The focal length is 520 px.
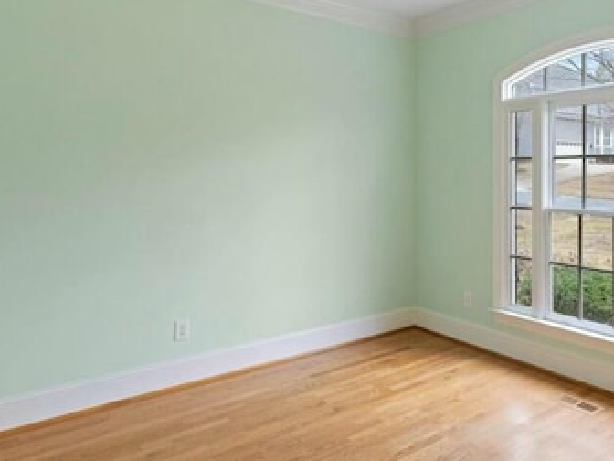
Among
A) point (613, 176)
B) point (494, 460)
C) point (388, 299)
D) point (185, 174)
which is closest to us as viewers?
point (494, 460)

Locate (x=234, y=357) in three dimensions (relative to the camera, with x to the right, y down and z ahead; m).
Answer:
(-0.45, 0.85, 3.87)

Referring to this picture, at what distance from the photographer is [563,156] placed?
3.30 metres

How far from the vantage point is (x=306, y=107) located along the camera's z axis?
3.99 meters

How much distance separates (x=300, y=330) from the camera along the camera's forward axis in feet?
13.5

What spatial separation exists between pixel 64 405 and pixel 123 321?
51 cm

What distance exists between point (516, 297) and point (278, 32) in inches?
104

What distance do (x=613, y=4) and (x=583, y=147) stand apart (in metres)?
0.91

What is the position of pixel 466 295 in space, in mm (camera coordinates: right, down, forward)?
(1309, 524, 4105)

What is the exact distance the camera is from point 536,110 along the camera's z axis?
3396 millimetres

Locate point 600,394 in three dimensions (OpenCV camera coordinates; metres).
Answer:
(1.81, 1.01, 3.02)

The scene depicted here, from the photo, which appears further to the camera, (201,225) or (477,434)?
(201,225)

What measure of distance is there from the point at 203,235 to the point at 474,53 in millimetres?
2418

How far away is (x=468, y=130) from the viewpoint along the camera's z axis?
3946 millimetres

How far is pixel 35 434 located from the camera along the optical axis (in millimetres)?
3225

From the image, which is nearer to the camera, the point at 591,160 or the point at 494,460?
the point at 494,460

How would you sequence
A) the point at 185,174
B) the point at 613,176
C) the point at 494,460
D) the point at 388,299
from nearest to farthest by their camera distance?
1. the point at 494,460
2. the point at 613,176
3. the point at 185,174
4. the point at 388,299

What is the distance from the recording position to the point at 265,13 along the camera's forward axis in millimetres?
3751

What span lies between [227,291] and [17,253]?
3.97 ft

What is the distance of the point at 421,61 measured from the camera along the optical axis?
172 inches

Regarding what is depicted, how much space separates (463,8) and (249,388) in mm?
3167

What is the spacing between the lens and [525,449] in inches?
99.9
